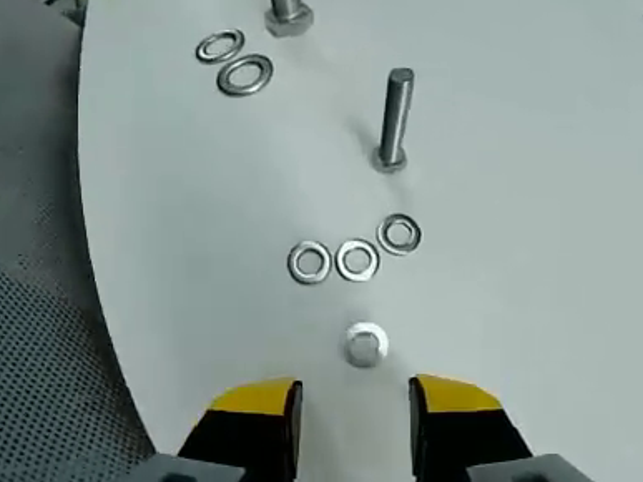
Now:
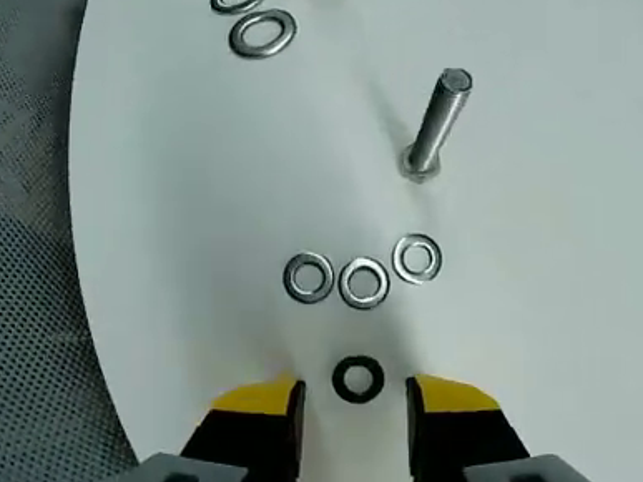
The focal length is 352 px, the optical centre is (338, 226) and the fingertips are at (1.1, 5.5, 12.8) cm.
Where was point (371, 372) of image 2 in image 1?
[373, 337]
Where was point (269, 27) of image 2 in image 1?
[250, 69]
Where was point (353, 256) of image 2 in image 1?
[344, 240]
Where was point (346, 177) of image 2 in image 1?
[328, 177]
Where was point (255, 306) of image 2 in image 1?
[260, 293]
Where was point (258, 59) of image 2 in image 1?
[243, 96]
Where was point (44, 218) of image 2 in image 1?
[52, 273]
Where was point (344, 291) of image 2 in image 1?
[341, 269]
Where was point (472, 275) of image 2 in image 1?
[450, 241]
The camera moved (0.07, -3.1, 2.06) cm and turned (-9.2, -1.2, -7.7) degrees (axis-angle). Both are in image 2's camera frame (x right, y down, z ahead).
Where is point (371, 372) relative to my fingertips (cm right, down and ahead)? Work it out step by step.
Match in image 1: (373, 337)
Lens distortion: small
Without the rotation = (373, 337) rotated by (9.2, 1.2, 7.7) degrees = (368, 282)
Parallax in y = 282 - 372 = -90 px
Pixels from centre = 282 - 226 = 56 px
Depth = (focal length · move down - pixels from centre · move ahead) / parallax = (352 · (-3.1) - 56 · 2.06) / (-90) = (-1091.2 - 115.36) / (-90) = -1206.56 / (-90) = 13.4 cm
Right of the camera ≈ 1.3 cm
Down from the camera ≈ 5.9 cm
From the fingertips = (right, down, depth) - fingertips = (1.3, 5.9, 13.4) - (1.1, 5.5, 12.8) = (0.2, 0.4, 0.6) cm
Between the fingers? maybe
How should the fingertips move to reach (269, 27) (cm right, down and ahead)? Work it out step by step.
Match in image 1: (250, 69)
Lens distortion: too large to triangulate
Estimated depth ≈ 16.7 cm
Right of the camera ≈ -3.8 cm
Down from the camera ≈ -10.9 cm
From the fingertips = (right, down, depth) - fingertips = (-3.8, -10.9, 16.7) - (1.1, 5.5, 12.8) = (-4.9, -16.4, 3.9) cm
Between the fingers? no
